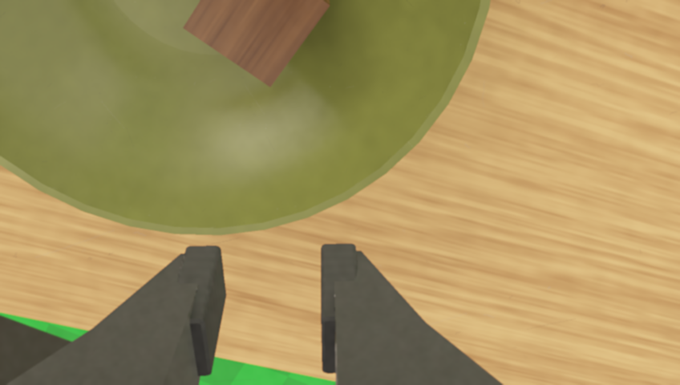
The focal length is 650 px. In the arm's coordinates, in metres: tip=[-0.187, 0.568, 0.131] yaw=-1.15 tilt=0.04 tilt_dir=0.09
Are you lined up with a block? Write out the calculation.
Block: pixel (256, 31)
Spot straight below the gripper: (292, 51)
Error right in the picture ≈ -0.009 m
Error up in the picture ≈ 0.016 m
Picture right, in the arm's axes = (cos(yaw), sin(yaw)) = (cos(-1.15), sin(-1.15)) = (0.408, -0.913)
Picture up, in the arm's axes = (-sin(yaw), cos(yaw)) = (0.913, 0.408)
Move = error right · picture right + error up · picture up = -0.009 · (0.408, -0.913) + 0.016 · (0.913, 0.408) = (0.011, 0.015) m
New position = tip + move = (-0.187, 0.568) + (0.011, 0.015) = (-0.176, 0.583) m
Distance to move = √(0.011² + 0.015²) = 0.019 m
Lined up (within 0.02 m)? 0.019 < 0.02, so yes
